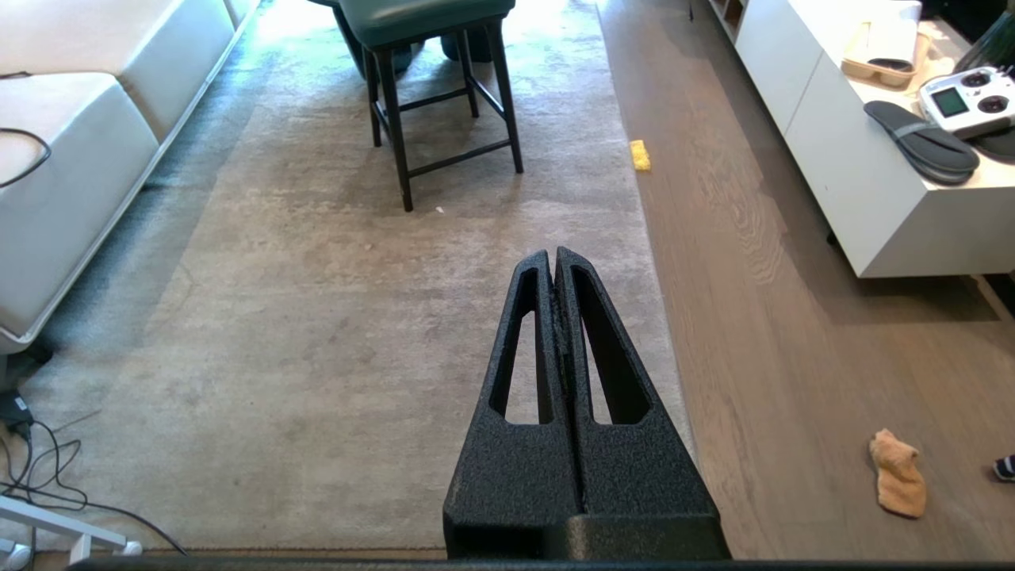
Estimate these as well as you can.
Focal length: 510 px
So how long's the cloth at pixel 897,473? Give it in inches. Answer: around 6.7 inches
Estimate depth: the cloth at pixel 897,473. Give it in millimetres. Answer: The cloth at pixel 897,473 sits about 1061 millimetres away.
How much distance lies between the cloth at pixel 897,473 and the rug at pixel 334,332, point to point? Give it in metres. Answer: roughly 1.354 metres
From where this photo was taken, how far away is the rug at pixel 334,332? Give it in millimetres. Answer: Approximately 1376 millimetres.
